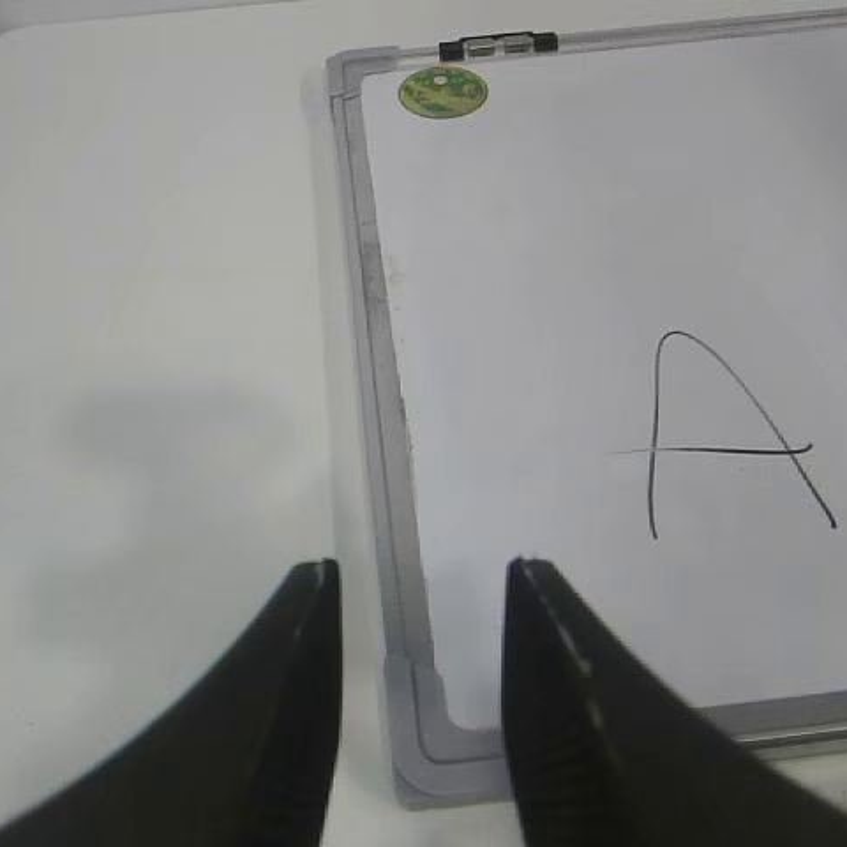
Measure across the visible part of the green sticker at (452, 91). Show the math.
True size: about 6.1 cm
Opposite edges: (399, 91), (487, 91)
Size in pixels = 487 - 399 = 88 px
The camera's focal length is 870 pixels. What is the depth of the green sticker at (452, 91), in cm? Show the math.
Distance = focal length * true size / size in pixels = 870 * 6.1 / 88 = 60.3 cm
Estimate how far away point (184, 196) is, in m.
0.542
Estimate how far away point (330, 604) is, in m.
0.106
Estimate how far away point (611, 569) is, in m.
0.374
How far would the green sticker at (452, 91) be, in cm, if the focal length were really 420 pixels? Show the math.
Distance = focal length * true size / size in pixels = 420 * 6.1 / 88 = 29.1 cm
